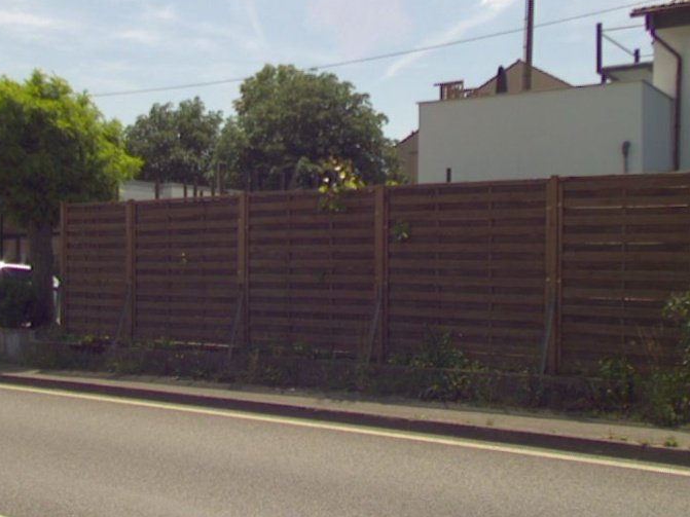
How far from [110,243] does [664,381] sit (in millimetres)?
7207

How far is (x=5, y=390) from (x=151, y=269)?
2285 mm

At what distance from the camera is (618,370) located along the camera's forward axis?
956cm

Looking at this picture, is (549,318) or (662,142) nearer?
(549,318)

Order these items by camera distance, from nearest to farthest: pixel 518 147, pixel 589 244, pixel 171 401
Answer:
pixel 589 244 < pixel 171 401 < pixel 518 147

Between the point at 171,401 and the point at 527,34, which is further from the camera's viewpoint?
the point at 527,34

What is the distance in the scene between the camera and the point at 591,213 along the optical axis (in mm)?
9807

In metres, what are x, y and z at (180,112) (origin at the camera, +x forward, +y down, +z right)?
(60.99, -8.53, -9.97)

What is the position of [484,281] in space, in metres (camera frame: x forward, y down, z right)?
(10.35, 0.21, 1.34)

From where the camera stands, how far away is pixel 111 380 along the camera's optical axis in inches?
469

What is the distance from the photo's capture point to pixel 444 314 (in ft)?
34.6

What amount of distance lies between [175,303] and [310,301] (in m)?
2.06

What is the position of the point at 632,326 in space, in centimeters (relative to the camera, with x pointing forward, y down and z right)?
(959, 58, 253)

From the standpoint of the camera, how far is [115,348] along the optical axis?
12.8 m

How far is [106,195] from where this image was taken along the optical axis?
16237mm

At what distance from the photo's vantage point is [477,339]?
10.4 m

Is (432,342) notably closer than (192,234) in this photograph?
Yes

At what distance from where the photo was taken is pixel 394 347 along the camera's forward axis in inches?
425

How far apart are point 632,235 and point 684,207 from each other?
49 centimetres

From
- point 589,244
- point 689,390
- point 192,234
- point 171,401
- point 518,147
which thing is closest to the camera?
point 689,390

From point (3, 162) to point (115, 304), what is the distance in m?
3.28

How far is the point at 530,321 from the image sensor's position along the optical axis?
33.1 feet

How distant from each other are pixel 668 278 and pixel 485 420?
2053 mm
